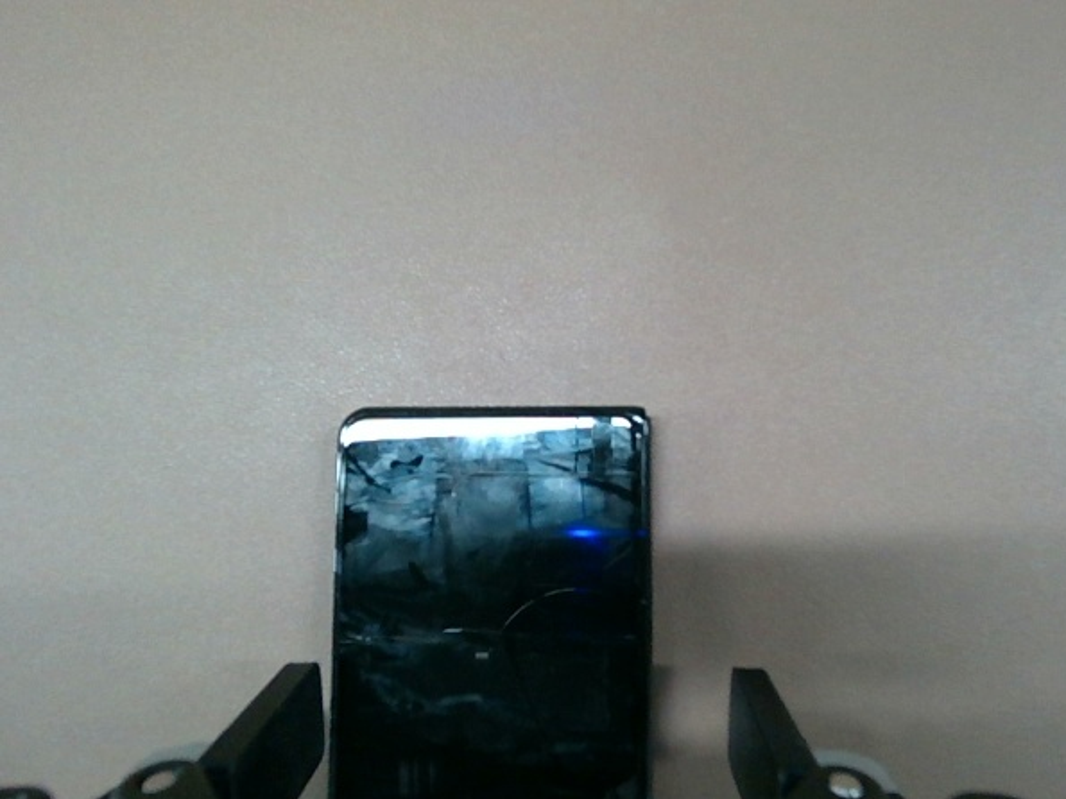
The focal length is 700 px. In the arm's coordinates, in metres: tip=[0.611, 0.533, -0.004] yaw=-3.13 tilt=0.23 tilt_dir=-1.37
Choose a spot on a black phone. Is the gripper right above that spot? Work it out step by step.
Black phone: at (495, 590)
Spot straight below the gripper: (532, 685)
Offset right in the picture ≈ -0.007 m
Offset up in the picture ≈ 0.024 m
Picture right, in the arm's axes = (cos(yaw), sin(yaw)) = (cos(-3.13), sin(-3.13)) = (-1.000, -0.012)
Picture up, in the arm's axes = (-sin(yaw), cos(yaw)) = (0.012, -1.000)
Move = offset right × picture right + offset up × picture up = -0.007 × (-1.000, -0.012) + 0.024 × (0.012, -1.000) = (0.007, -0.024) m
Goal = tip + move = (0.611, 0.533) + (0.007, -0.024) = (0.618, 0.509) m
Distance to move = √(0.007² + (-0.024)²) = 0.025 m
Lined up (within 0.02 m)? 0.025 ≥ 0.02, so no
